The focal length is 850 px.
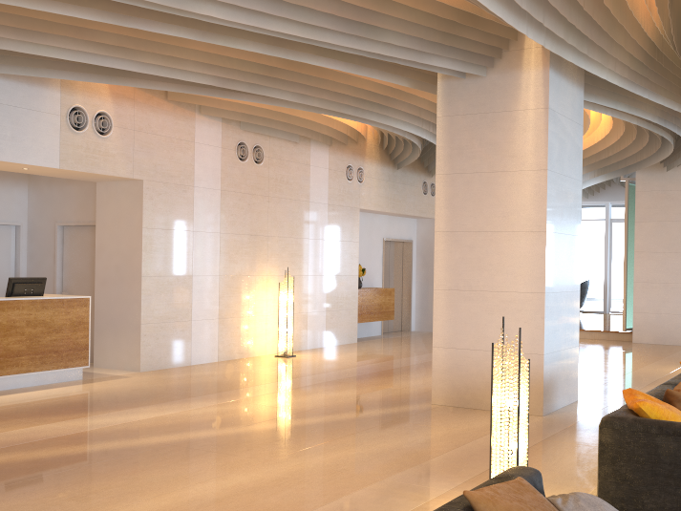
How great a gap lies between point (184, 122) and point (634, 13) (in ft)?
21.4

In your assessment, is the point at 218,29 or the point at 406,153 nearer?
the point at 218,29

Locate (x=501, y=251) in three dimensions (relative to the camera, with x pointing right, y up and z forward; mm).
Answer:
(1681, 39, 8785)

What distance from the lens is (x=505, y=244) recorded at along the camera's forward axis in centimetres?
876

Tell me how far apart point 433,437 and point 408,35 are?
3.76 metres

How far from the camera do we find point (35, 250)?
42.4 ft

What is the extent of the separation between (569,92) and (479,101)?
1041 mm

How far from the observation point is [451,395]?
29.7 ft

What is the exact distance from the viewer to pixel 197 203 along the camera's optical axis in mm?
12436

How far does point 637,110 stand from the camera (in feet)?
35.9

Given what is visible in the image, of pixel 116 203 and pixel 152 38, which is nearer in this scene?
pixel 152 38

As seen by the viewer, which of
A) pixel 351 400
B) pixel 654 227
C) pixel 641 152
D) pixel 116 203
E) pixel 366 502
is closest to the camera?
pixel 366 502

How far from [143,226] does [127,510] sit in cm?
686

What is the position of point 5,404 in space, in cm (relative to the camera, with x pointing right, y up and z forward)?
(-345, -154, 878)

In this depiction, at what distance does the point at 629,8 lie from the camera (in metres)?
7.81

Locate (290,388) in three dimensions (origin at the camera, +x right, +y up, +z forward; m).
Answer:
(-0.60, -1.60, 10.21)

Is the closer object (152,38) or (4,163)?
(152,38)

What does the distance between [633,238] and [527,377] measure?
45.9ft

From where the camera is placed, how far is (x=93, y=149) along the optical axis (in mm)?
10769

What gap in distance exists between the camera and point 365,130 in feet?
52.8

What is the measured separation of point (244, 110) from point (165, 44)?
382cm

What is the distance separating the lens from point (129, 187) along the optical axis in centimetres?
1165

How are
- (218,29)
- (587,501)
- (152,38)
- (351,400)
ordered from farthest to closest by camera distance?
(351,400)
(152,38)
(218,29)
(587,501)
